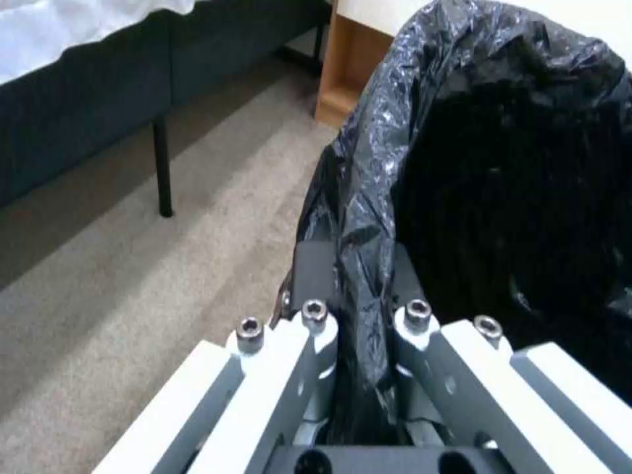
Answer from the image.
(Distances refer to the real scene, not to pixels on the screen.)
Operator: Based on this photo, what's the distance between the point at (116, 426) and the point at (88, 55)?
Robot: 36.2 centimetres
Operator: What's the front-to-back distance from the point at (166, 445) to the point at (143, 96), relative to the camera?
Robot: 44.3 centimetres
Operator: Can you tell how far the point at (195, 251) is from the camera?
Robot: 65.1 centimetres
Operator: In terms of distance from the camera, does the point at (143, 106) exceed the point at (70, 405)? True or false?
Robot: true
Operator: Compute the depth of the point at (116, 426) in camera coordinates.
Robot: 43.4 centimetres
